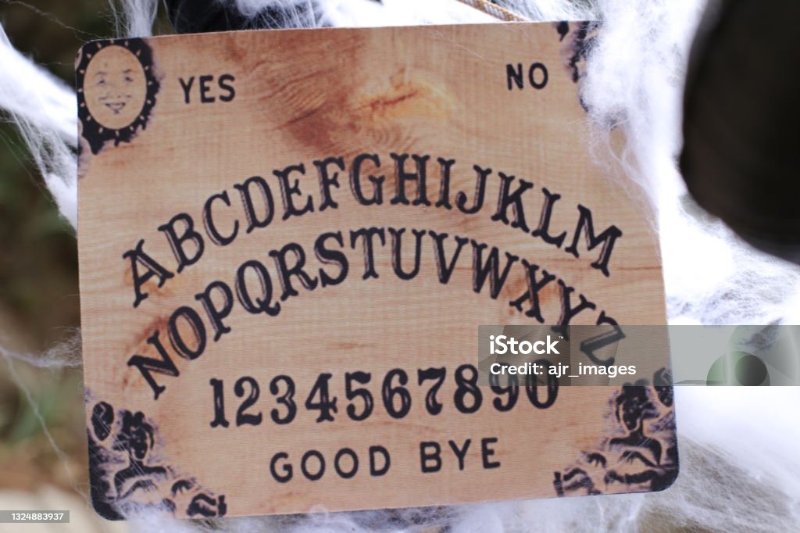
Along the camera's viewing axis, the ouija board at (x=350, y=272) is 45 centimeters out.
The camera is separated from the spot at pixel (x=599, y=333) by 45 centimeters.
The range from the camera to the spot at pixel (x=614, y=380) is 45 centimeters.
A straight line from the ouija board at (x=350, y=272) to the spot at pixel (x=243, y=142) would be 7 centimeters long.
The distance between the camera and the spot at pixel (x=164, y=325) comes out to 45 centimeters.
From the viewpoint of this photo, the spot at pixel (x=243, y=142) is 45 centimeters away.
